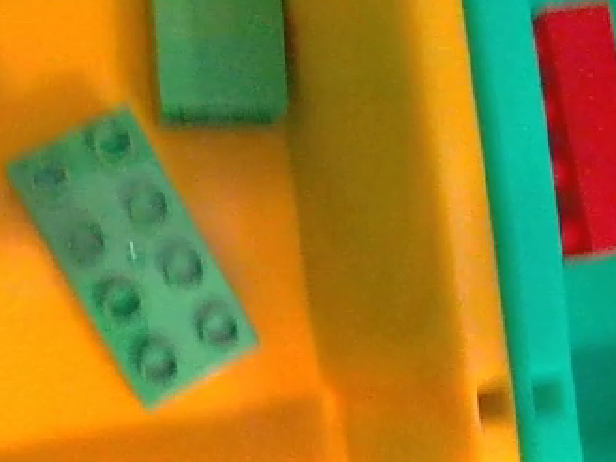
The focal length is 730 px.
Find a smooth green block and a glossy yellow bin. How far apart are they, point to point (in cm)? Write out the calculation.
Smooth green block: at (216, 30), depth: about 17.3 cm
Glossy yellow bin: at (453, 265), depth: about 12.4 cm
Difference in the image plane: about 7.5 cm
Depth difference = 17.3 - 12.4 = 4.9 cm
Total distance = sqrt(difference in the image plane^2 + depth difference^2) = sqrt(7.5^2 + 4.9^2) = 9.0 cm
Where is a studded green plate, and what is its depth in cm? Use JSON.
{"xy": [132, 278], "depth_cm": 16.5}
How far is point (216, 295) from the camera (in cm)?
17.0
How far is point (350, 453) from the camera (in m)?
0.18
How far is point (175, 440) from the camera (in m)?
0.19
